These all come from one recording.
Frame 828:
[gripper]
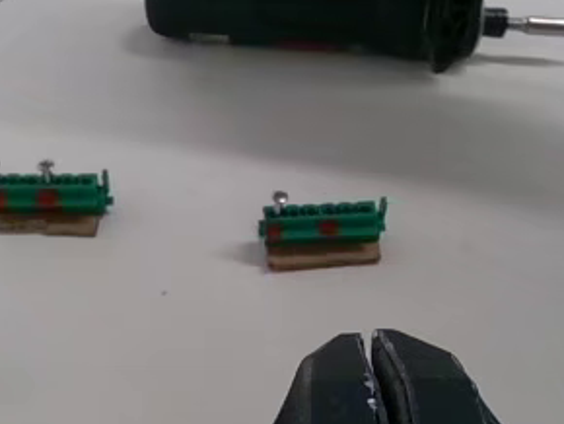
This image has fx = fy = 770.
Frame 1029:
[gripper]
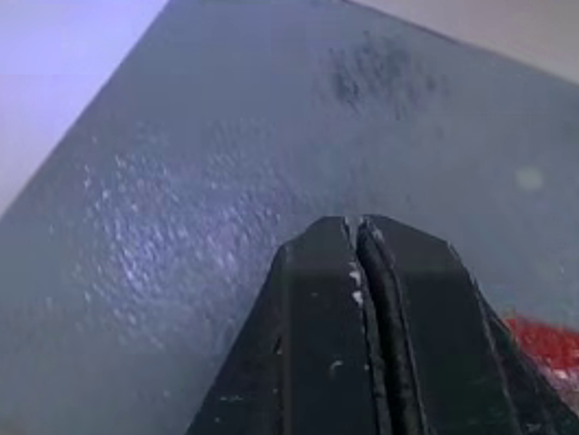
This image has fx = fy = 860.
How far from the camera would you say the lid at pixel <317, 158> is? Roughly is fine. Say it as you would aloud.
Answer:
Eleven centimetres.
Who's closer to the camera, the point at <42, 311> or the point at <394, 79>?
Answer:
The point at <42, 311>.
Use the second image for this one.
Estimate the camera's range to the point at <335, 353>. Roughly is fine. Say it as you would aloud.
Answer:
Seven centimetres.
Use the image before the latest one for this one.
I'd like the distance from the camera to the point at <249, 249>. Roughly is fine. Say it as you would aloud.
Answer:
Thirty centimetres.
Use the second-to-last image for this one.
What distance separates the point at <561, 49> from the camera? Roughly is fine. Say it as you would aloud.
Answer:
Forty-four centimetres.
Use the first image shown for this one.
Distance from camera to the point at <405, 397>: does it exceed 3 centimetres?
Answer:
Yes.
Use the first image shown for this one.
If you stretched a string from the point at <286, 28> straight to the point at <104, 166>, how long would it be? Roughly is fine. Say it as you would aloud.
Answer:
Thirteen centimetres.
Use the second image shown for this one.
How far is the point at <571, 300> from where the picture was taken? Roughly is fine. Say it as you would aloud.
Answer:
Ten centimetres.
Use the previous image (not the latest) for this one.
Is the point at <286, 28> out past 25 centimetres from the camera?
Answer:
Yes.
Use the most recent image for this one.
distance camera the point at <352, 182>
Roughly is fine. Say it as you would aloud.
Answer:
Eleven centimetres.
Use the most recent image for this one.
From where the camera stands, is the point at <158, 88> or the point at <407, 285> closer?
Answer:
The point at <407, 285>.
